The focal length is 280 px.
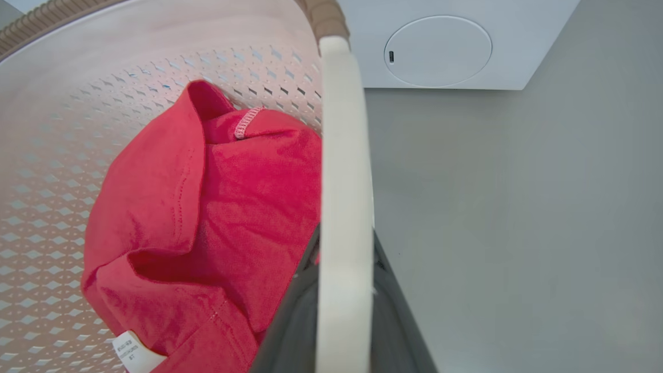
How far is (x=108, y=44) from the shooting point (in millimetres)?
199

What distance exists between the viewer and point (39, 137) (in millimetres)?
230

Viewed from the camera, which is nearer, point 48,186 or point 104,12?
point 104,12

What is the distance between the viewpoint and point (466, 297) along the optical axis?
0.224 metres

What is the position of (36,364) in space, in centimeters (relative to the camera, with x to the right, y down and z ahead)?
(-21.9, 13.2, 20.1)

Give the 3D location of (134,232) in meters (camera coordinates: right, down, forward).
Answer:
(-0.142, 0.033, 0.204)

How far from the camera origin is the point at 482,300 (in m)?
0.220

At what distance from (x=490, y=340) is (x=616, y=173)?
0.519ft

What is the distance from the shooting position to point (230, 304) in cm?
19.5

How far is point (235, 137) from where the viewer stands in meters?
0.216

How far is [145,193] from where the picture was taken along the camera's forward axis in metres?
0.206

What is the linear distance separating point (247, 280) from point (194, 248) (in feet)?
0.157

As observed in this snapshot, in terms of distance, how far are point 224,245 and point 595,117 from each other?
0.298m

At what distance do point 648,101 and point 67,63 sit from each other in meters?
0.445

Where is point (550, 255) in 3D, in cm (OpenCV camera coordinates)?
(16.8, 5.3, 20.8)

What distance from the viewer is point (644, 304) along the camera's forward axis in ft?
0.604

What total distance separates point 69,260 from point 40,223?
0.132 ft

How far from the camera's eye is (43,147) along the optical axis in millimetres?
234

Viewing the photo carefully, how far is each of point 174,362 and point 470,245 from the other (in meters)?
0.237
